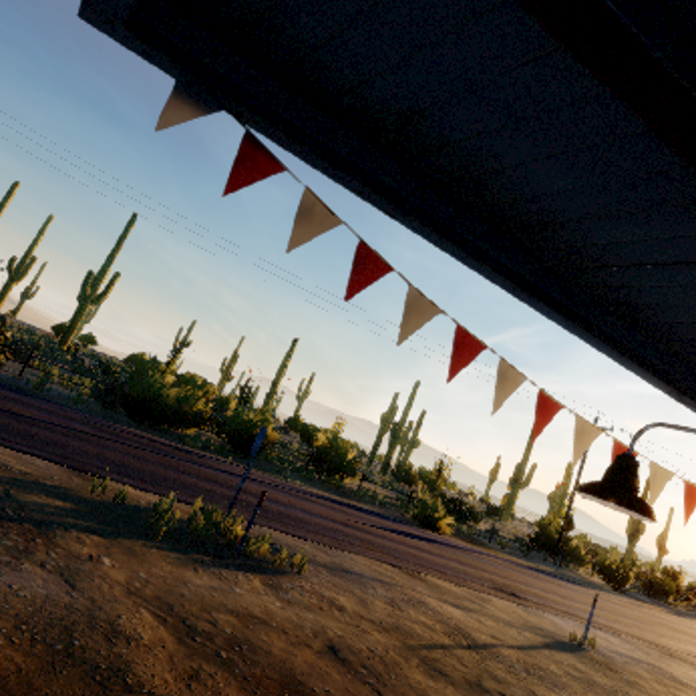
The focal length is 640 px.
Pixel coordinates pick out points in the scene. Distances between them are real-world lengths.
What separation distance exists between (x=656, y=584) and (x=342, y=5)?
1685 inches

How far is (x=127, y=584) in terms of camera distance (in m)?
7.59

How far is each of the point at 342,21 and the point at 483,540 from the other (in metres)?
31.0

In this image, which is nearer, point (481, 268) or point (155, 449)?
point (481, 268)

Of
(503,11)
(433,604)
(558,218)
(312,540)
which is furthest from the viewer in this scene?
(312,540)

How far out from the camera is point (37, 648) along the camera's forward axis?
18.6 ft

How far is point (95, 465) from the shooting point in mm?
12434

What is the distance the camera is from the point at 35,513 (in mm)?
8625

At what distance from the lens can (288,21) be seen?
3.30 meters

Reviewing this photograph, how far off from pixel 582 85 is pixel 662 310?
9.17 feet

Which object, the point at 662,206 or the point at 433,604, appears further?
the point at 433,604

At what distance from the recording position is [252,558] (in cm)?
1053

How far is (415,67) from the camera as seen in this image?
126 inches

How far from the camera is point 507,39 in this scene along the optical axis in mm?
2690

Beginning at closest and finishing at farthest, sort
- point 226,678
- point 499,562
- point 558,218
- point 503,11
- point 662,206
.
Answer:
point 503,11 < point 662,206 < point 558,218 < point 226,678 < point 499,562

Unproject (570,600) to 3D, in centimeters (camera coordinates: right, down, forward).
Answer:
(718, 780, 2104)

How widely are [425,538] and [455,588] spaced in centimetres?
718

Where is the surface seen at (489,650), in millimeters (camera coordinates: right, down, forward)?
(2379, 4778, 10992)

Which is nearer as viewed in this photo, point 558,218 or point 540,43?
point 540,43

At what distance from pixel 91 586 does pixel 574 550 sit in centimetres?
3376

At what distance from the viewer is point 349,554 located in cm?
1377

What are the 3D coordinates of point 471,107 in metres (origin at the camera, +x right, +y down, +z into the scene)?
(0.69, -1.34, 3.34)

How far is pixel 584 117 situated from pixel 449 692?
24.6 feet
